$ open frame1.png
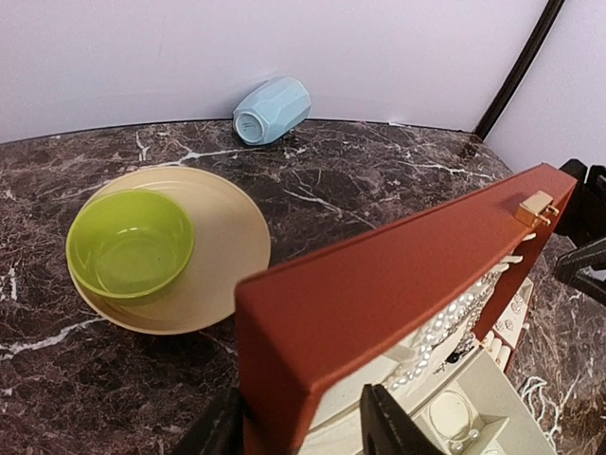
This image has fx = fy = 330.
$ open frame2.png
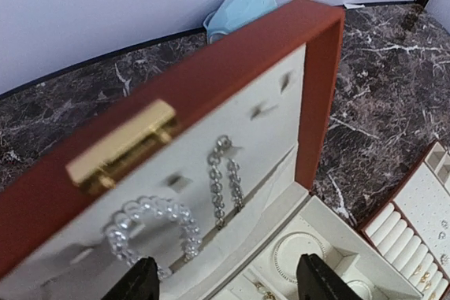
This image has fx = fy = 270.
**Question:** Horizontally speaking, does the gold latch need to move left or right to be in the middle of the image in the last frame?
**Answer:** right

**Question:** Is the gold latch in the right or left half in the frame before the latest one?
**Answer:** right

